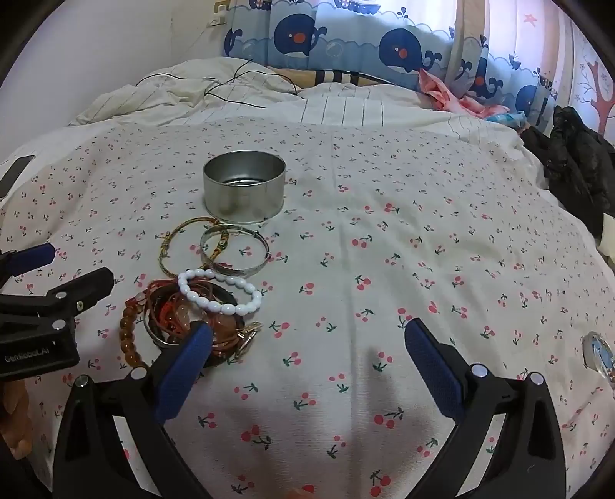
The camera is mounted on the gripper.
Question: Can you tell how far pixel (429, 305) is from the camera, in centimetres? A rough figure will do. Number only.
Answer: 16

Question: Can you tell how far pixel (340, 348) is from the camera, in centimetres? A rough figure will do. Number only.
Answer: 15

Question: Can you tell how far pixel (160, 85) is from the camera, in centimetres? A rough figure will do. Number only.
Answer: 55

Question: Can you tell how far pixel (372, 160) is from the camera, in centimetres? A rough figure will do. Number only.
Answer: 38

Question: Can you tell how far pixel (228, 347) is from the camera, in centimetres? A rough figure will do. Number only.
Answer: 14

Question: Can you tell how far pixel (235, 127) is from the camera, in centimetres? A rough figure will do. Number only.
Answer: 47

